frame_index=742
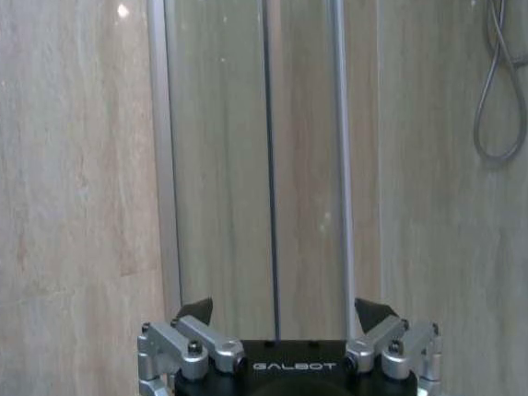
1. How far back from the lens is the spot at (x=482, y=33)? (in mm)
892
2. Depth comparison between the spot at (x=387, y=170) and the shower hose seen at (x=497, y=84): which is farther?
spot at (x=387, y=170)
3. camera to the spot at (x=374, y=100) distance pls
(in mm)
1156
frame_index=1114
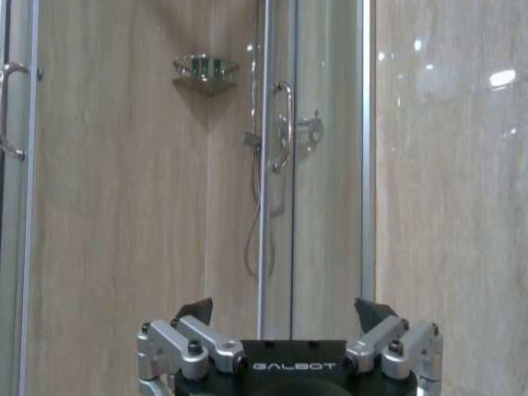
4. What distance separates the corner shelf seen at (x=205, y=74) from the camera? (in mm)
1466
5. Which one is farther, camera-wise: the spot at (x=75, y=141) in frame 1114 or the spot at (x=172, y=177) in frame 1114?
spot at (x=172, y=177) in frame 1114
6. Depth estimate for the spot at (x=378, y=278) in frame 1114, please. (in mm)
939
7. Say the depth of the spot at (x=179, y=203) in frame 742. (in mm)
687
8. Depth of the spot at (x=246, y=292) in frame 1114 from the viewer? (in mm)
1308
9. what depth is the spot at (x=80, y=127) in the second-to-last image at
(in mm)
606
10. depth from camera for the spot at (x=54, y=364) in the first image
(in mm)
587
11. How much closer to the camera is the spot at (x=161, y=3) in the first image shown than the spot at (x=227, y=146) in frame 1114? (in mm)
808
